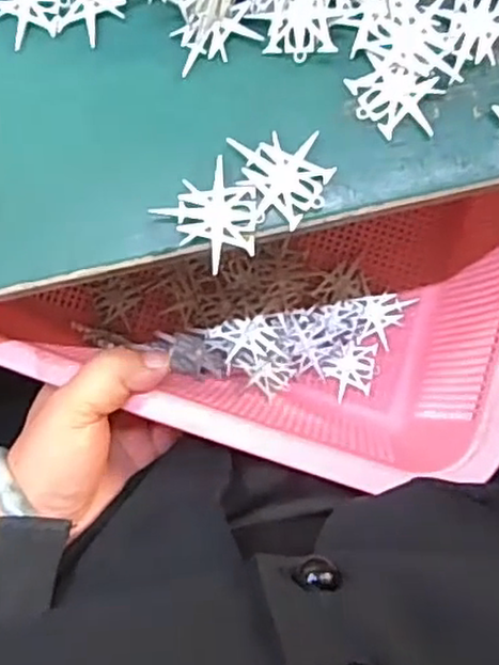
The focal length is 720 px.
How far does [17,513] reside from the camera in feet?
0.999

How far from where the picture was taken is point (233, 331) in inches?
15.24

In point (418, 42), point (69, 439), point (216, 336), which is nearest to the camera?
point (418, 42)

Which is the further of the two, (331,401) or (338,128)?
(331,401)

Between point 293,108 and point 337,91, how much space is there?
0.059ft

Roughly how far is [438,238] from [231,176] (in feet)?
0.574

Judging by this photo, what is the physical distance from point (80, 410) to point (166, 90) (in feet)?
0.454

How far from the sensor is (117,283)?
1.339 feet

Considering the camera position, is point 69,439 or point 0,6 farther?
point 69,439

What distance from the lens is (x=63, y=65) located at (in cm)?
27.5

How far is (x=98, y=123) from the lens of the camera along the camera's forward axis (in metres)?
0.278

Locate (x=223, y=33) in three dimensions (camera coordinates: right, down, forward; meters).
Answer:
(-0.010, -0.116, 0.269)

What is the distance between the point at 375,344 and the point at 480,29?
180 mm

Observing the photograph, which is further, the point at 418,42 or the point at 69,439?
the point at 69,439

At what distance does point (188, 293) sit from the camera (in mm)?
400

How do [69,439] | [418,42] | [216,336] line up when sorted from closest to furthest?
[418,42] → [69,439] → [216,336]

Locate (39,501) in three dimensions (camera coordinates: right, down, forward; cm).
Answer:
(-8.8, 6.9, 30.8)

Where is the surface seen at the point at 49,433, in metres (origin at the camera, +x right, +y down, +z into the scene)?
(-0.085, 0.042, 0.309)

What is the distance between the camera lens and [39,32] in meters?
0.273

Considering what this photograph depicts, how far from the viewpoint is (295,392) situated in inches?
15.38

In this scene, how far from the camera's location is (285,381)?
15.37 inches

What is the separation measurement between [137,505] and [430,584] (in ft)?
0.482

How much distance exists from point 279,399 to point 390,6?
201mm
